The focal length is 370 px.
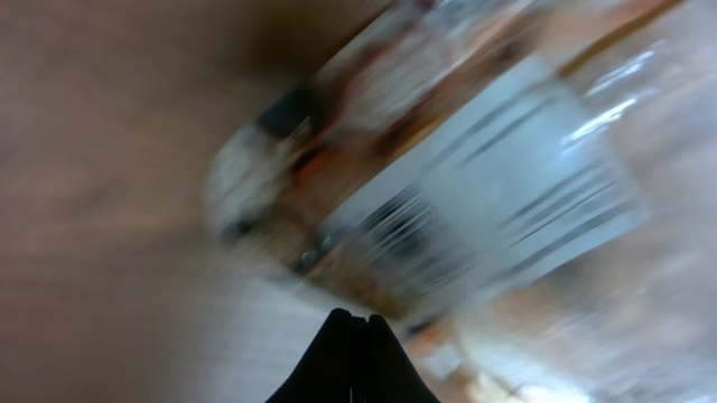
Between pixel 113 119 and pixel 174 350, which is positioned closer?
pixel 113 119

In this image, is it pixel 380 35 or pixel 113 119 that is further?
pixel 113 119

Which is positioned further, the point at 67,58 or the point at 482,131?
the point at 67,58

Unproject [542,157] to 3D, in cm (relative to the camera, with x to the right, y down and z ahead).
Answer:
(3.4, -0.8, 6.8)

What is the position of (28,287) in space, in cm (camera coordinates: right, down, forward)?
(-10.6, 2.7, 11.5)

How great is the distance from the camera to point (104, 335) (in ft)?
0.40

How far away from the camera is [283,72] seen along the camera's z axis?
0.311ft

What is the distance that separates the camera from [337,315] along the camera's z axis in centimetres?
8.9

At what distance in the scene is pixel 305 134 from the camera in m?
0.07

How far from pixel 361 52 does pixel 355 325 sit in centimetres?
6.0

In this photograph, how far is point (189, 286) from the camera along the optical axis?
11.5cm

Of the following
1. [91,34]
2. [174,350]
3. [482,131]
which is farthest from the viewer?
[174,350]

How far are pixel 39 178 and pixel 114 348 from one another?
0.06 m

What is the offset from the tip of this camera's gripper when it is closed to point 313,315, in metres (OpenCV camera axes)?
(-0.014, 0.003, 0.023)

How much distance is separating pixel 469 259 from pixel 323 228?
1.25 inches

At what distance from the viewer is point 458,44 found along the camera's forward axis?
0.222 feet

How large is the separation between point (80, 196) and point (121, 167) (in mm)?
17

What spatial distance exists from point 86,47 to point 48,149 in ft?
0.10

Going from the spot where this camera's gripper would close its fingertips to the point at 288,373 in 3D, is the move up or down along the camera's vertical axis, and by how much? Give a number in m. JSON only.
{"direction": "down", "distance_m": 0.026}

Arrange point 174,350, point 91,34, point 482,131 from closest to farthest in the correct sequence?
point 482,131, point 91,34, point 174,350

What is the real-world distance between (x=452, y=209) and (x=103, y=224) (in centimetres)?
10.2

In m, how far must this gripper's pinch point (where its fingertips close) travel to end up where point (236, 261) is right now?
0.04

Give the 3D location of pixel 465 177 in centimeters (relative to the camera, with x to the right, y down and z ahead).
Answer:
(2.0, -0.5, 7.0)

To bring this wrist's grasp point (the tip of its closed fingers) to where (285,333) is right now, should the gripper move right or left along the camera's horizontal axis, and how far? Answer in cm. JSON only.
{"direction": "left", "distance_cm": 2.4}

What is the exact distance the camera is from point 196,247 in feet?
0.36

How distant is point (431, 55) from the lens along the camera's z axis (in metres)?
0.07

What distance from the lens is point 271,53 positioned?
93 mm
